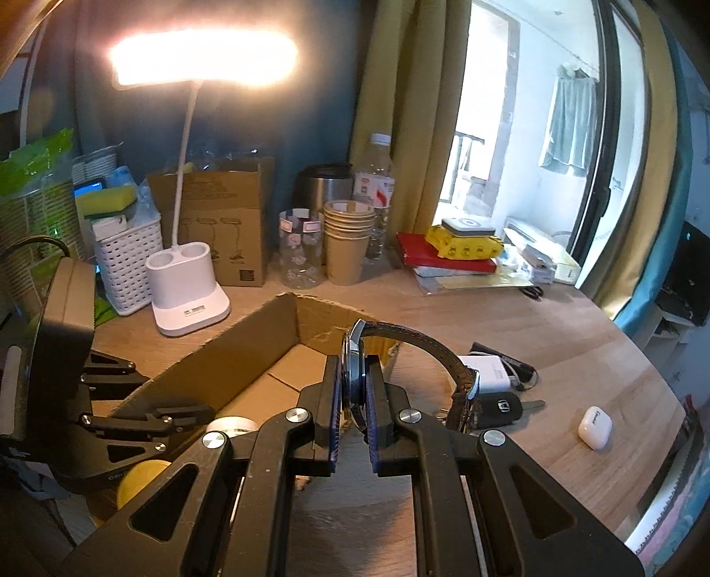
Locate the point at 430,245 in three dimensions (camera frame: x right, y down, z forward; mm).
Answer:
(146, -81, 482)

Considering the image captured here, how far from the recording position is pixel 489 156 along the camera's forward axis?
6.156 ft

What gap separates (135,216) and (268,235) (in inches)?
8.27

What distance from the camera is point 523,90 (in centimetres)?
145.7

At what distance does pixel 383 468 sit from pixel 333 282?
36.1 centimetres

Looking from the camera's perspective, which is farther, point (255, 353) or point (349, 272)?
point (349, 272)

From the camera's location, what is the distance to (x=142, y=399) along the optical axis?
0.456 ft

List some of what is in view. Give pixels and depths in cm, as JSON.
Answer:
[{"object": "table", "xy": [577, 355], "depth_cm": 29.8}, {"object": "wristwatch", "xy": [356, 372], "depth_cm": 10.3}]

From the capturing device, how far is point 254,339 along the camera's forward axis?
0.235m

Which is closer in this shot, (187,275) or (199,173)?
(199,173)

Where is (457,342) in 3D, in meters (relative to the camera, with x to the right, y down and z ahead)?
(0.134, 0.066, 0.324)

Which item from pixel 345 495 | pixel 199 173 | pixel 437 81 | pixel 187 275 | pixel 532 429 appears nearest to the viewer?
pixel 345 495

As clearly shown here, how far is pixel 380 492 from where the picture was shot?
16.6 centimetres

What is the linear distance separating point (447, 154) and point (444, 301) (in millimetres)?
263

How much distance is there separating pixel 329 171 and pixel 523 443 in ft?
1.405

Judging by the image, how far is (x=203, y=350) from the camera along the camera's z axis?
0.611 feet

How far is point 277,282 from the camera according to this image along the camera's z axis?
0.404m

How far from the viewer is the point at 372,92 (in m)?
0.349
